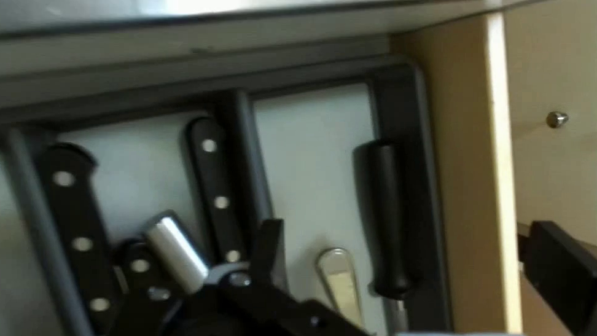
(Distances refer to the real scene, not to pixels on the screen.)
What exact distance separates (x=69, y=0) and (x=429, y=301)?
28.6 centimetres

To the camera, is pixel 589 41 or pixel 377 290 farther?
pixel 589 41

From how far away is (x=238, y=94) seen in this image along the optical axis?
0.250 m

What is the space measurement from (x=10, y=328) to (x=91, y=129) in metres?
0.116

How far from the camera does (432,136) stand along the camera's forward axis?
29.2 cm

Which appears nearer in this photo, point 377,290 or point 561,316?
point 561,316

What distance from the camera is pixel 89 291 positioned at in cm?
23.8

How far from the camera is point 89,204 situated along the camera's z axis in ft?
0.764

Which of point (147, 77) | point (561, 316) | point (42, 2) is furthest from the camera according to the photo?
point (147, 77)

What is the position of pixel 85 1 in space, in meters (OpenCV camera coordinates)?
(-0.051, -0.040, 0.113)

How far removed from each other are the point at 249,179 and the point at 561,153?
0.716 meters

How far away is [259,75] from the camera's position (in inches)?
10.17

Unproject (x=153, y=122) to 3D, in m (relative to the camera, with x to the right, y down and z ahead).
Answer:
(-0.081, -0.025, 0.257)

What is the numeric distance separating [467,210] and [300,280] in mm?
122

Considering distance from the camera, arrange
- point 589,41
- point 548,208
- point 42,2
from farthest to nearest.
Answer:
point 548,208
point 589,41
point 42,2

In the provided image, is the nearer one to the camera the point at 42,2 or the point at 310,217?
the point at 42,2

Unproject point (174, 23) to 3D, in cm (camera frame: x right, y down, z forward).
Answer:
(-3.3, -3.9, 12.5)

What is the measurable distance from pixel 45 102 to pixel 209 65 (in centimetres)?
8.0

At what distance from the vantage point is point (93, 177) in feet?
0.796

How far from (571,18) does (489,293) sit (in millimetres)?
625

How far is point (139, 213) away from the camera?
257 mm

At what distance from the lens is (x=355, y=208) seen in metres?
0.321

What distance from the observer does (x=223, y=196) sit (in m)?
0.265
